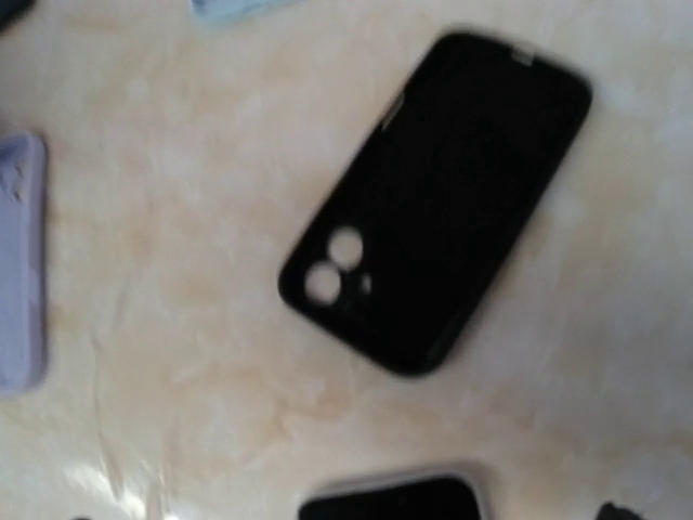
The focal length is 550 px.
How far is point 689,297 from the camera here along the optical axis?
192 mm

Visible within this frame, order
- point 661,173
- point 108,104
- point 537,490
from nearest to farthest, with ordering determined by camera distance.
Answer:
point 537,490
point 661,173
point 108,104

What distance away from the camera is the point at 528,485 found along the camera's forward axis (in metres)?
0.189

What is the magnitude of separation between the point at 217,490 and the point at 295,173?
0.467 feet

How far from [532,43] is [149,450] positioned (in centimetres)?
25.3

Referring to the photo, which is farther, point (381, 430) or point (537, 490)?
point (381, 430)

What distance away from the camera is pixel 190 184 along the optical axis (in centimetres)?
26.3

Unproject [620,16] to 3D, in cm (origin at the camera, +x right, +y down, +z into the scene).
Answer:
(13.3, -11.5, 23.2)

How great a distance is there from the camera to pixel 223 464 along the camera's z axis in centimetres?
22.0

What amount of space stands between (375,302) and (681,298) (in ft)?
0.396

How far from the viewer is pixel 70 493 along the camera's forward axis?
23.3 centimetres

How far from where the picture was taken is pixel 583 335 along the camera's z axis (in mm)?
199

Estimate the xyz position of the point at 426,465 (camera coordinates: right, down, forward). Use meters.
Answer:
(0.032, 0.077, 0.200)

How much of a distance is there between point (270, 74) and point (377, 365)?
0.155 m

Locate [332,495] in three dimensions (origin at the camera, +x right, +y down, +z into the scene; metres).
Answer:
(-0.003, 0.090, 0.201)

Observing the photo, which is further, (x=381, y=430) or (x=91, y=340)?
(x=91, y=340)

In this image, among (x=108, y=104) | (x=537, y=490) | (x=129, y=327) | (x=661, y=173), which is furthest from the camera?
(x=108, y=104)

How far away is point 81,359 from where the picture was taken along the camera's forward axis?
0.252 meters

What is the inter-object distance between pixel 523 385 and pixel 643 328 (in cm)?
5.1

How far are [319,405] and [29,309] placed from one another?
166mm

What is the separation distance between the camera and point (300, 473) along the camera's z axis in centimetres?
21.1

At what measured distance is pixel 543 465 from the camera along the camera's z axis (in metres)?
0.190

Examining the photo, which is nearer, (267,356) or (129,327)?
(267,356)
